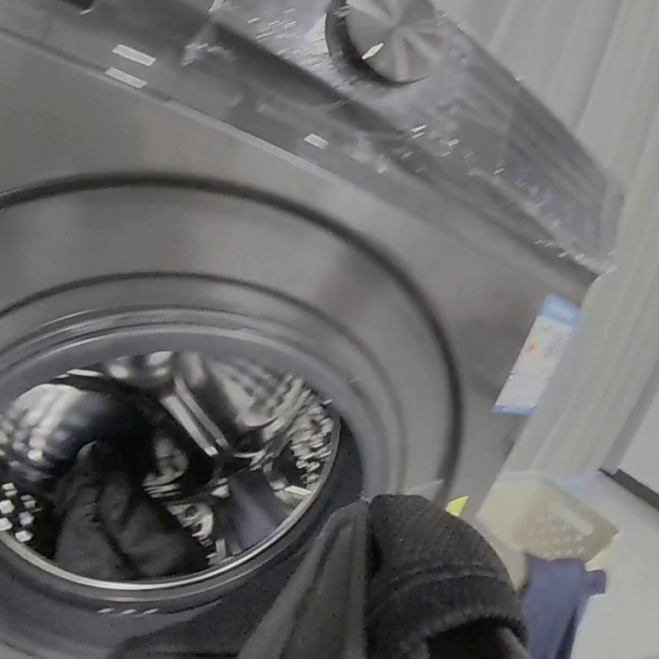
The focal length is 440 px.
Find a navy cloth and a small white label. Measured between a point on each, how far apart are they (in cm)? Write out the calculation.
Navy cloth: at (557, 591), depth ≈ 53.9 cm
Small white label: at (552, 331), depth ≈ 37.3 cm
Offset across the image ≈ 43.0 cm
Depth offset = 53.9 - 37.3 = 16.6 cm
Total distance = √(offset across the image² + depth offset²) = √(43.0² + 16.6²) = 46.1 cm
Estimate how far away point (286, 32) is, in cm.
18.4
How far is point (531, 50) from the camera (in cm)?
96.4
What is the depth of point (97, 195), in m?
0.178
